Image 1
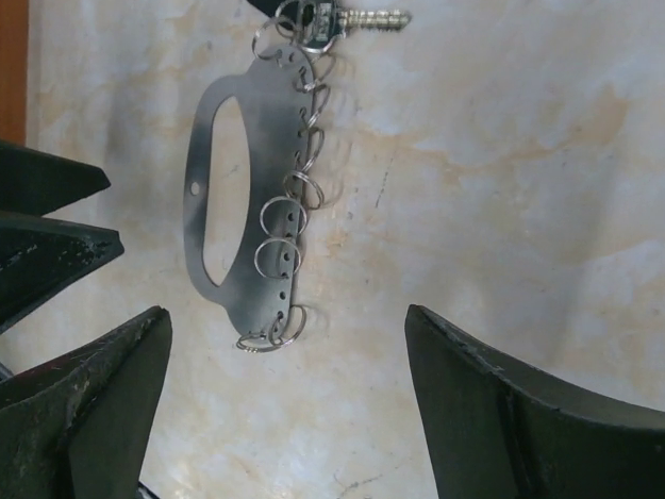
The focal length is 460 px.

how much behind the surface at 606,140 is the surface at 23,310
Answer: 2.8cm
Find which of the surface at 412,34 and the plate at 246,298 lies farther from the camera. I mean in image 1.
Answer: The plate at 246,298
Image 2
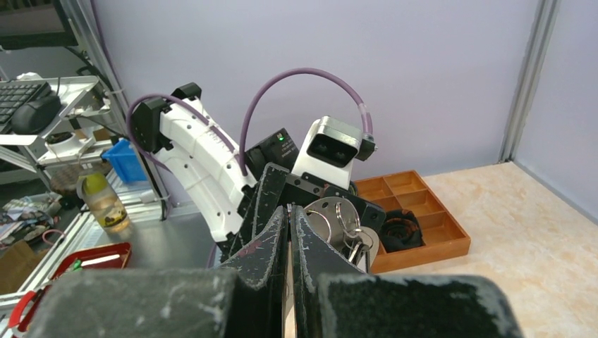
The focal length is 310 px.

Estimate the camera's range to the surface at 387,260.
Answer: 60.1cm
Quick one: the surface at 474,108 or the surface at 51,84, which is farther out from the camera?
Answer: The surface at 474,108
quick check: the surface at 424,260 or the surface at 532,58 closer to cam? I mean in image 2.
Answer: The surface at 424,260
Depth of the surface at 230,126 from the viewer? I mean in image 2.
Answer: 79.1cm
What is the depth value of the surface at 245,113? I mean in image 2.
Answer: 77.6cm
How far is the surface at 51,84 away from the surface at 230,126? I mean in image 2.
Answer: 39.5cm
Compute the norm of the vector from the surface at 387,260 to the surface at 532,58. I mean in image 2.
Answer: 63.4cm
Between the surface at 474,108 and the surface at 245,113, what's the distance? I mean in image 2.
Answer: 62.4cm
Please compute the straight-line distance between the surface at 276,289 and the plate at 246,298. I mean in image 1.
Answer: 2.2cm
